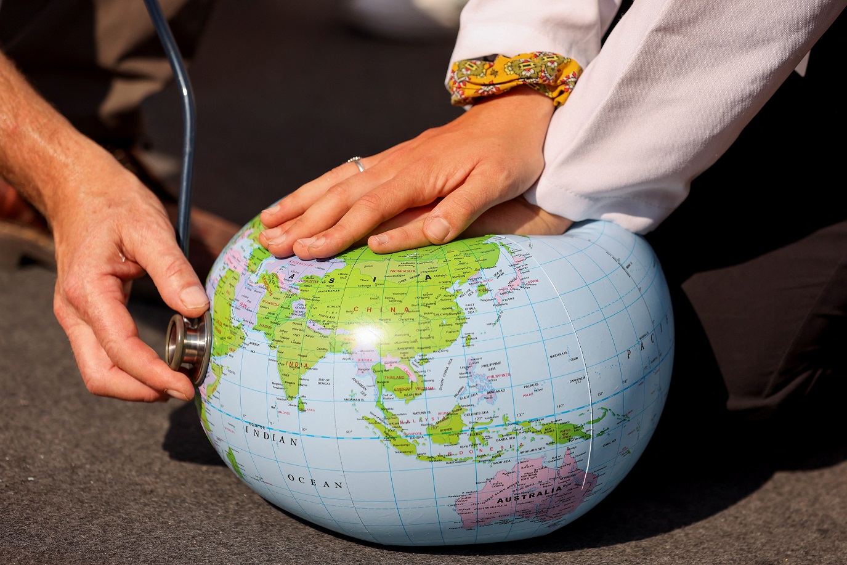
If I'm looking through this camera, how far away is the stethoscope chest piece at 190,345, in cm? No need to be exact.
71 cm from the camera.

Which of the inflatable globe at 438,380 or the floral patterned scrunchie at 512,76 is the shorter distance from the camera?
The inflatable globe, it seems.

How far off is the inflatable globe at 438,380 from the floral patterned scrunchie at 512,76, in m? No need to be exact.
Best guess: 0.23 m.

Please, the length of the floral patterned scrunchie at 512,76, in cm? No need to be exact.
Maybe 9 cm.

